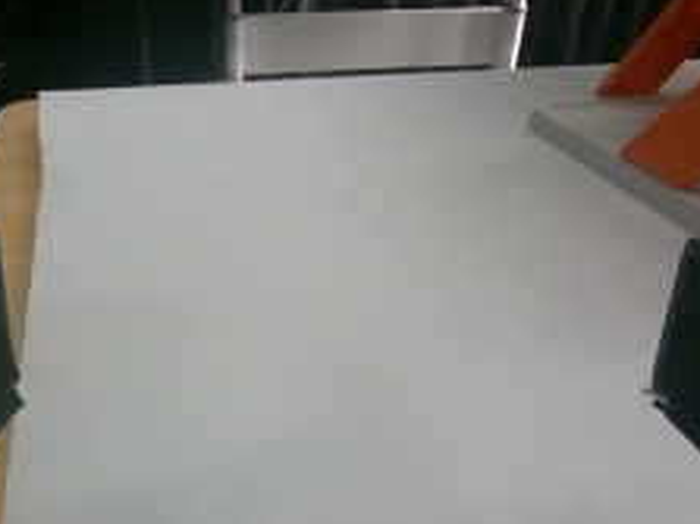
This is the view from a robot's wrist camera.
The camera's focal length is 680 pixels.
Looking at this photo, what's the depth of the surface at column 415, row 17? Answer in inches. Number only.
62.7
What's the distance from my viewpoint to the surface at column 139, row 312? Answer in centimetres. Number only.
21.9
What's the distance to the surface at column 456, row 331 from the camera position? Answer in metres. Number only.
0.223
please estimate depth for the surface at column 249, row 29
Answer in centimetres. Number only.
154.0
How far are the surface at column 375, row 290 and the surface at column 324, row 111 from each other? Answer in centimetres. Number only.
18.7
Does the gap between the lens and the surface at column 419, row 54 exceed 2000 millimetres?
no
